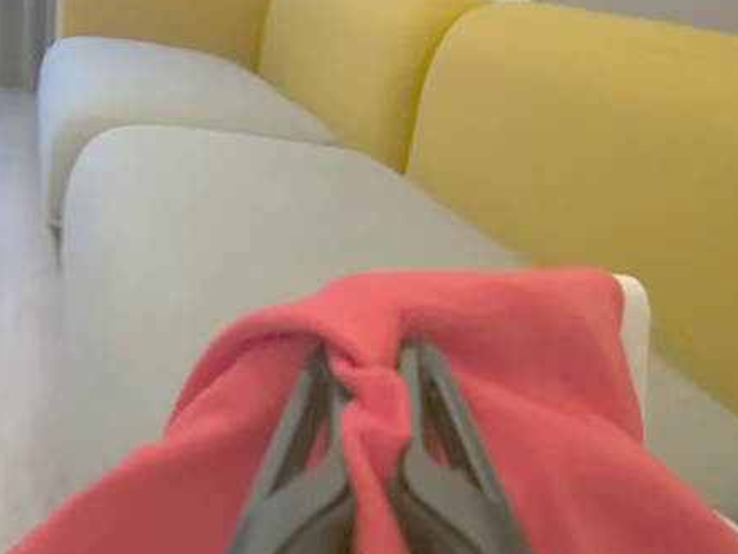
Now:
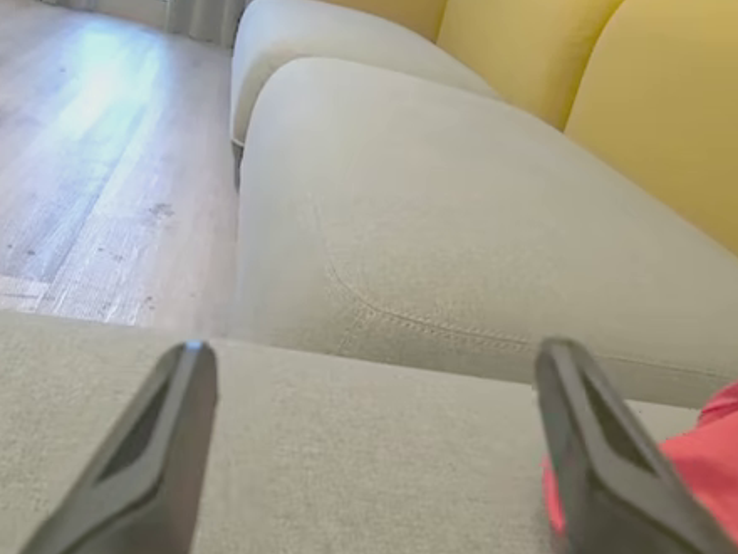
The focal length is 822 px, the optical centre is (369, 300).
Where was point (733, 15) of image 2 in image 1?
[574, 50]
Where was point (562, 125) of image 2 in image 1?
[403, 166]
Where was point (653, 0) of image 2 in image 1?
[483, 28]
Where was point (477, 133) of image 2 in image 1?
[321, 213]
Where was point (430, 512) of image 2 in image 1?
out of view
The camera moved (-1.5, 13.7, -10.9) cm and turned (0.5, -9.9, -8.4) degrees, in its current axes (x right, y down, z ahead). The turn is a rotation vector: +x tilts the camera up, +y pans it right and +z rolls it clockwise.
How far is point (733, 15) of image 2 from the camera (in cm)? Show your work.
In image 1: (574, 50)
Lens distortion: small
Without the rotation = (574, 50) rotated by (-0.5, 9.9, 8.4) degrees = (769, 87)
Disparity in y = 87 - 15 = 72 px
Pixels from centre = 87 - 300 = -213 px
Depth = (focal length × move down - pixels from centre × move ahead) / disparity = (822 × 13.7 - (-213) × (-10.9)) / 72 = (11261.4 - 2321.7) / 72 = 8939.7 / 72 = 124.2 cm
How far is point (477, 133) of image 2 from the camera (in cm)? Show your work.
In image 1: (321, 213)
Lens distortion: small
Without the rotation = (321, 213) rotated by (-0.5, 9.9, 8.4) degrees = (476, 224)
Disparity in y = 224 - 133 = 91 px
Pixels from centre = 224 - 300 = -76 px
Depth = (focal length × move down - pixels from centre × move ahead) / disparity = (822 × 13.7 - (-76) × (-10.9)) / 91 = (11261.4 - 828.4) / 91 = 10433 / 91 = 114.6 cm
